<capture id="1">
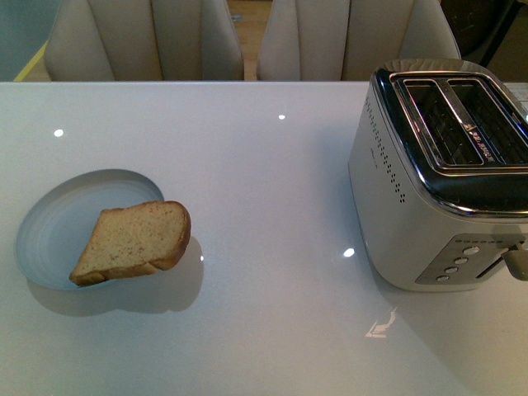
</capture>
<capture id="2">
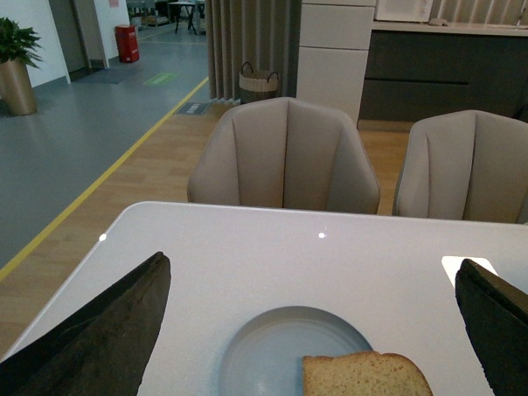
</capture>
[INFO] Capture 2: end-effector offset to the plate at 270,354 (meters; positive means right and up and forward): (-0.019, -0.341, 0.212)
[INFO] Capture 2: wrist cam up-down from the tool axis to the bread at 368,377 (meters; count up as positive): -0.306
